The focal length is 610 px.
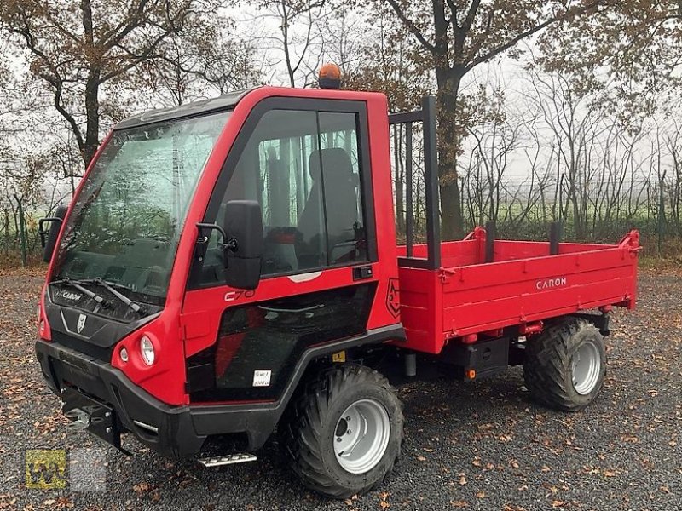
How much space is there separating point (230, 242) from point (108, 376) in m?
0.92

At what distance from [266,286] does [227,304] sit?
230mm

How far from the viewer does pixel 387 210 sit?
11.8ft

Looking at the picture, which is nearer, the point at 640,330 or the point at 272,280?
the point at 272,280

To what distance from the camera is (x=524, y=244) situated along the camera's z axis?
6145mm

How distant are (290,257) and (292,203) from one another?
0.29 metres

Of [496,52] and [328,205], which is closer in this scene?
[328,205]

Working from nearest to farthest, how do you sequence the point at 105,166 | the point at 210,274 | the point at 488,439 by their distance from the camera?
the point at 210,274, the point at 105,166, the point at 488,439

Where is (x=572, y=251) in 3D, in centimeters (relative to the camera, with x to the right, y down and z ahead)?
(229, -4, 600)

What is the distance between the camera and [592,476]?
3.78m

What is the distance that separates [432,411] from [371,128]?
2.48m

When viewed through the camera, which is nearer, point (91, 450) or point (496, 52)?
point (91, 450)

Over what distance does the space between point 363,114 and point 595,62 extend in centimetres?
1157

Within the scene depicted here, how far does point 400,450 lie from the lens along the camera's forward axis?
3.77m

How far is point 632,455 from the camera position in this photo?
160 inches

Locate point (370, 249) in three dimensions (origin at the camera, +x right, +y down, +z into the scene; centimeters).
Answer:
(17, -4, 353)

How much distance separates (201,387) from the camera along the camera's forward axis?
296cm

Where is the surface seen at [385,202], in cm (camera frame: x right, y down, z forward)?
(27, -32, 360)

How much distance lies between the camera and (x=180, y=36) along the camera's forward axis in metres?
14.4

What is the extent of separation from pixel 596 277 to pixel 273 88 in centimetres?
318

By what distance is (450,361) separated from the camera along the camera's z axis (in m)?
4.30

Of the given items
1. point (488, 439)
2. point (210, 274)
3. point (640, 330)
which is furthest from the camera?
point (640, 330)

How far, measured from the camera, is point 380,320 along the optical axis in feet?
11.8
